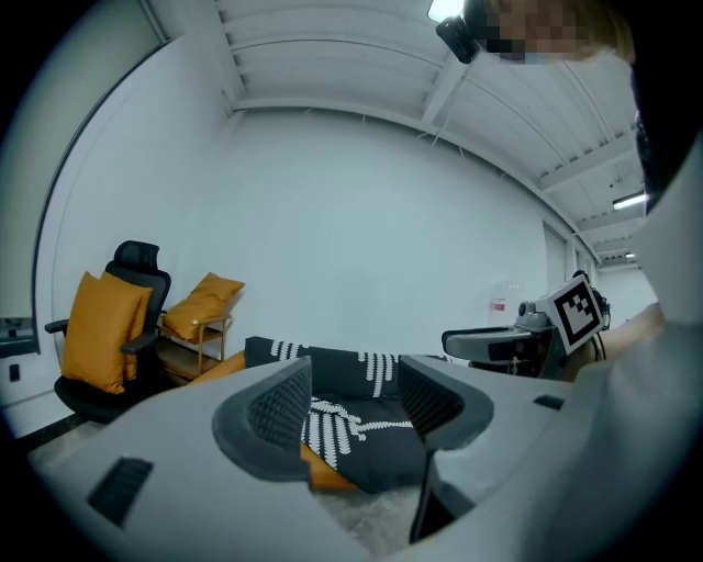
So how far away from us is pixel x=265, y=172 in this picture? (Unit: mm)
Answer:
1116 mm
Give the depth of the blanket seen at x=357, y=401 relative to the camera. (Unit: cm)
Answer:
91.2 cm
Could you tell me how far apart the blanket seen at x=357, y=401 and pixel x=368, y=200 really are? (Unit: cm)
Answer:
142.1 cm
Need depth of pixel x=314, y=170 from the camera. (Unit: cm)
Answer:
117.4 cm
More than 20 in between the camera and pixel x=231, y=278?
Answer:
yes
